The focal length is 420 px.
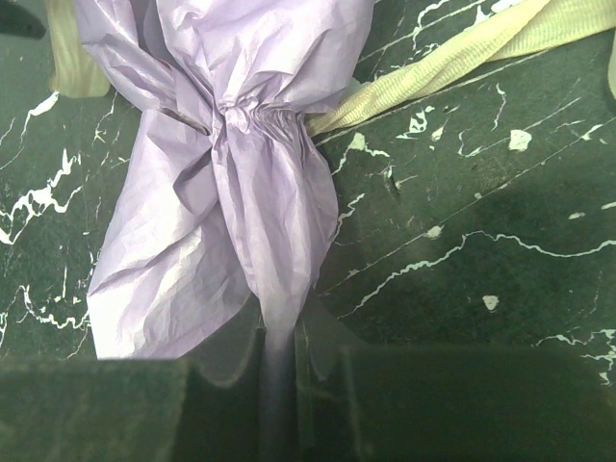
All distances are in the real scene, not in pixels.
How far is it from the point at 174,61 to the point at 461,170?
0.313ft

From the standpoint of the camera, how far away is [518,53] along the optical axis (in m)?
0.12

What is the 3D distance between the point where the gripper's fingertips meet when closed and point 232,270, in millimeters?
18

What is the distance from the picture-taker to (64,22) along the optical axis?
198mm

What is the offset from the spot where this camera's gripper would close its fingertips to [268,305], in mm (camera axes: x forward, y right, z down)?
(-42, 4, 0)

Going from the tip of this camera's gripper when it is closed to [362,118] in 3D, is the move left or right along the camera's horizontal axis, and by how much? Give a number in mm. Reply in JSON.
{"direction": "right", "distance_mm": 33}

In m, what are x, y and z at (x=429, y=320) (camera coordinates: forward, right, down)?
(0.136, 0.039, 0.029)

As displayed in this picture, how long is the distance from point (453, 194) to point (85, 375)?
0.12 meters

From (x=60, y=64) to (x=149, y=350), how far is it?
0.544 ft

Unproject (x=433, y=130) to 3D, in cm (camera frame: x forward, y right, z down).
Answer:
(13.4, 4.0, -3.2)

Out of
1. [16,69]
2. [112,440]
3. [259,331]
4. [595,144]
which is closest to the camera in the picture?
[112,440]

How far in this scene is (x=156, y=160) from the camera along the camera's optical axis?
4.79 inches

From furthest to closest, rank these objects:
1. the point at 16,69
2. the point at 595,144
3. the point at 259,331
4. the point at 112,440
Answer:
the point at 16,69
the point at 595,144
the point at 259,331
the point at 112,440

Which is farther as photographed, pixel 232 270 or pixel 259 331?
pixel 232 270

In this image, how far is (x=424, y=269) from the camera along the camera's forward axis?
0.449ft

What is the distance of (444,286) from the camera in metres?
0.13

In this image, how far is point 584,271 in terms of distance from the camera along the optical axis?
0.389 feet

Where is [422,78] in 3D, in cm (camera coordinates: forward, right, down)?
(12.8, 3.4, -4.6)

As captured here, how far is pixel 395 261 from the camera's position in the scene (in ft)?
0.46

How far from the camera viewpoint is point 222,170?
0.12 metres

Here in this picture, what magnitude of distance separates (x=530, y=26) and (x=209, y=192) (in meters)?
0.10

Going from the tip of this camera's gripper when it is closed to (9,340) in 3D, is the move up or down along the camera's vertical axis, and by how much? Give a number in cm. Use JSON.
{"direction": "down", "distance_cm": 4.6}

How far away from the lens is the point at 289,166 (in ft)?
0.39

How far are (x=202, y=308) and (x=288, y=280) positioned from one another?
0.04 metres

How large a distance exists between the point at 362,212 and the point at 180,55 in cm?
7.7

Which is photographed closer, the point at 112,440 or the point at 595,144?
the point at 112,440

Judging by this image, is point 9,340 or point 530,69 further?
point 9,340
